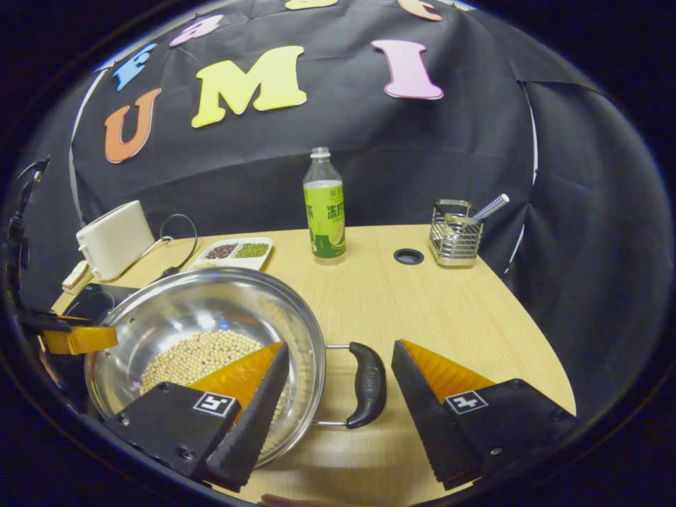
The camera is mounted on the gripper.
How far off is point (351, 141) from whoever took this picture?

It's about 53.7 cm away.

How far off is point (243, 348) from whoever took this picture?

It's about 20.8 cm away.

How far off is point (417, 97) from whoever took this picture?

It's about 44.8 cm away.

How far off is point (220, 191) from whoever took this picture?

It's about 58.6 cm away.

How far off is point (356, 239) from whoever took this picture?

It's about 46.9 cm away.

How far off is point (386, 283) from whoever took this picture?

It's about 33.3 cm away.

